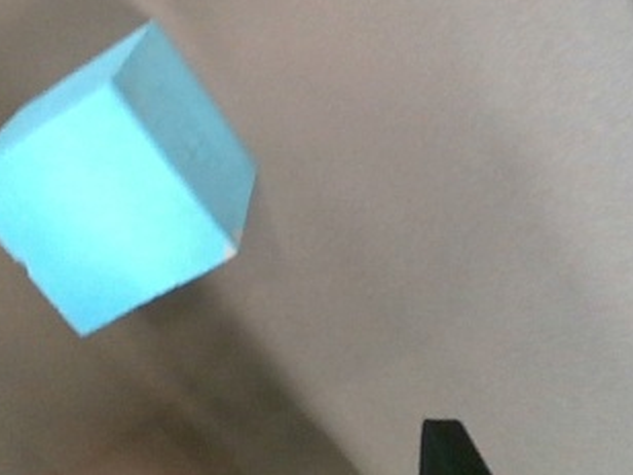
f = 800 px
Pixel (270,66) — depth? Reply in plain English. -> The z-distance from the camera to pixel (270,66) is 0.256 meters.
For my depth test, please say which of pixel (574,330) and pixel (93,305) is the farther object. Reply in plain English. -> Depth comparison of pixel (574,330) and pixel (93,305): the farther is pixel (574,330).
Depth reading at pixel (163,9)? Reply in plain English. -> Judging by eye, pixel (163,9) is 0.247 meters from the camera.
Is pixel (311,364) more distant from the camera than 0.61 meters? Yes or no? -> no
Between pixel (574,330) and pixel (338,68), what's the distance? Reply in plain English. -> Measured in 3D, the distance from pixel (574,330) to pixel (338,68) is 0.134 meters.
